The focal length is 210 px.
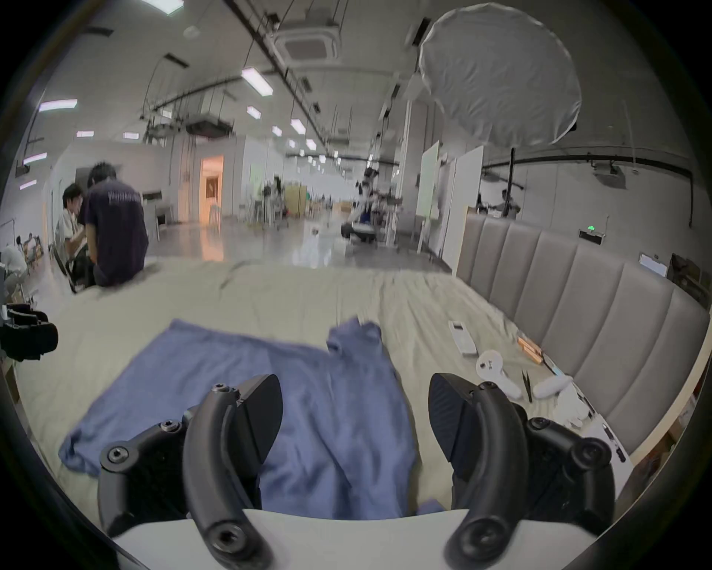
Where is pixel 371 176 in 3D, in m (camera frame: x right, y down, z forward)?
(0.297, -2.128, 3.769)

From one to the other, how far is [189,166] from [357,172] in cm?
596.5

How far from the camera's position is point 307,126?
5909mm

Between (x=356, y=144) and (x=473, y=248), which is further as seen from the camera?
(x=356, y=144)

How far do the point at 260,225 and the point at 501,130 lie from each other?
19.046 feet

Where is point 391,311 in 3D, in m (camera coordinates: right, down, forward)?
(0.108, 0.081, 0.644)

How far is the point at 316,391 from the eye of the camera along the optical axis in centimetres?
33.7

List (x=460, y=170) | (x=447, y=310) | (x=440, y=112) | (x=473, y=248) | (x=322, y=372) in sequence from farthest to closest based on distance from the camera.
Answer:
(x=440, y=112), (x=460, y=170), (x=473, y=248), (x=447, y=310), (x=322, y=372)

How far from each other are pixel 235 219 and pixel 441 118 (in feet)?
23.33

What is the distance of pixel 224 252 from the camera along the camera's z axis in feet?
9.82

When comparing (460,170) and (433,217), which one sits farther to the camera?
(433,217)

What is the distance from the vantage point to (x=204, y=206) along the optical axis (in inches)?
223.39

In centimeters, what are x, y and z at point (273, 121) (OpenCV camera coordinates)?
(-286.1, -566.9, 550.5)

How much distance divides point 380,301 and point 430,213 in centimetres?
327.9

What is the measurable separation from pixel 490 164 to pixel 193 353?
33.343ft

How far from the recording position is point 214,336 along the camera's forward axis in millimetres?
423

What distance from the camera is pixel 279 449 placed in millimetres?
227

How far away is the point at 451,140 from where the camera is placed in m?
5.00

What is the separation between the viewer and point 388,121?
18.135ft

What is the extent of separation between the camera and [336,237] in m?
4.47

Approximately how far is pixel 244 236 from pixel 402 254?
3.37 meters

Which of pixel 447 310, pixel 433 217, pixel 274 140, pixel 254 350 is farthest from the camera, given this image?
pixel 274 140

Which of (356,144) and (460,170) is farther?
(356,144)
